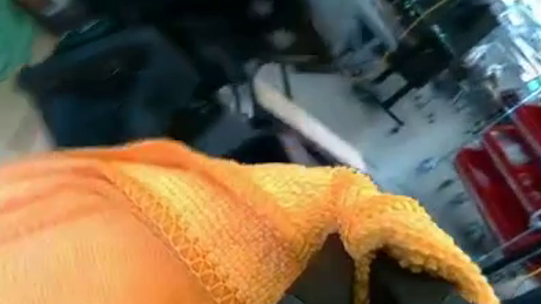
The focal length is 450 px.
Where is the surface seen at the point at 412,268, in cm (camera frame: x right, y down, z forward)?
(2.6, 2.1, 7.7)

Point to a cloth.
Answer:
[84,275]

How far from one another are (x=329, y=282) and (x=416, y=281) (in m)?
0.01

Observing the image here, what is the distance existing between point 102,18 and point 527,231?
2.93 m

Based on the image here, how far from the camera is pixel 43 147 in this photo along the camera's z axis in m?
0.36

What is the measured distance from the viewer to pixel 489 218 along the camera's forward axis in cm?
274.5

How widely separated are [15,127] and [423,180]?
120.86 inches

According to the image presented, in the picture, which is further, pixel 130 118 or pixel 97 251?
pixel 130 118

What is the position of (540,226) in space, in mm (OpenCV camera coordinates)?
(1639, 449, 2522)

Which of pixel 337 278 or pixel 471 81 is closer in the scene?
pixel 337 278

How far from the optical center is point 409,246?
7.7 cm

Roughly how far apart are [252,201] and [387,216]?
0.04m

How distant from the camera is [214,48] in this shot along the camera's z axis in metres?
0.19

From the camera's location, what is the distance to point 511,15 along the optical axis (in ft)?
10.88

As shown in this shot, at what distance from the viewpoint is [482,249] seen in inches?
105.67

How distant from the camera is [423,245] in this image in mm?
76

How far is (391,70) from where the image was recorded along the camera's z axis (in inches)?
132.19
